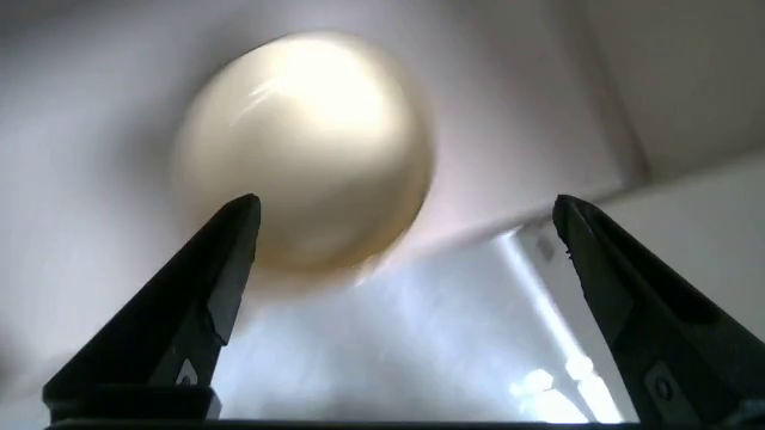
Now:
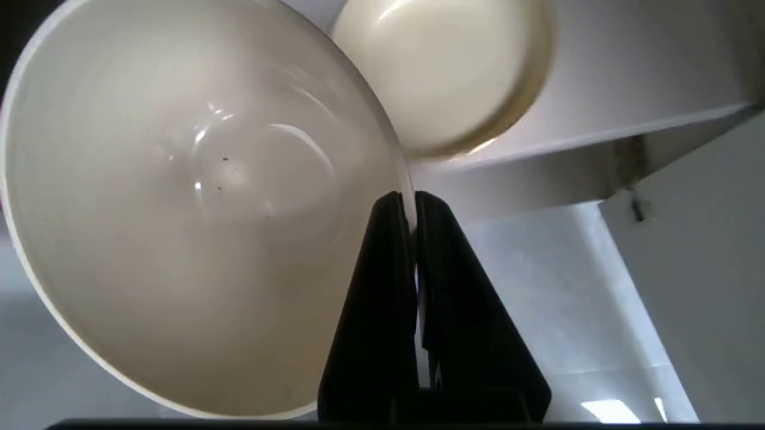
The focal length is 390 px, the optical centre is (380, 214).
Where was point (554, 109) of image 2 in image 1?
[448, 204]
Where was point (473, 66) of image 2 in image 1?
[361, 161]
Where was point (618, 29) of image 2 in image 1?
[500, 115]
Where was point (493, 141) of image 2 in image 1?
[390, 246]
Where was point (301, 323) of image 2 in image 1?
out of view
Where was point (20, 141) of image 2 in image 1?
out of view
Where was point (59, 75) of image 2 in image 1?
out of view
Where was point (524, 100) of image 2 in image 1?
[417, 198]
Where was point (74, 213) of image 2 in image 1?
out of view
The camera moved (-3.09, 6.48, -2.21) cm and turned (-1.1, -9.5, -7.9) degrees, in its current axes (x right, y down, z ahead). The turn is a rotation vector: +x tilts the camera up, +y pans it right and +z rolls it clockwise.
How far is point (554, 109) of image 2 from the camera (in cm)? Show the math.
Same point in image 1: (448, 204)
Lens distortion: small
Corrected for the turn = (448, 204) rotated by (1.1, 9.5, 7.9) degrees = (518, 210)
Disparity in y = 210 - 109 = 101 px
Pixels from centre = 210 - 214 = -4 px
Depth = (focal length * move down - pixels from centre * move ahead) / disparity = (390 * 6.48 - (-4) * (-2.21)) / 101 = (2527.2 - 8.84) / 101 = 2518.36 / 101 = 24.9 cm
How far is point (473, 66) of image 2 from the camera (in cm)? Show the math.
Same point in image 1: (361, 161)
Lens distortion: small
Corrected for the turn = (361, 161) rotated by (1.1, 9.5, 7.9) degrees = (434, 155)
Disparity in y = 155 - 66 = 89 px
Pixels from centre = 155 - 214 = -59 px
Depth = (focal length * move down - pixels from centre * move ahead) / disparity = (390 * 6.48 - (-59) * (-2.21)) / 89 = (2527.2 - 130.39) / 89 = 2396.81 / 89 = 26.9 cm
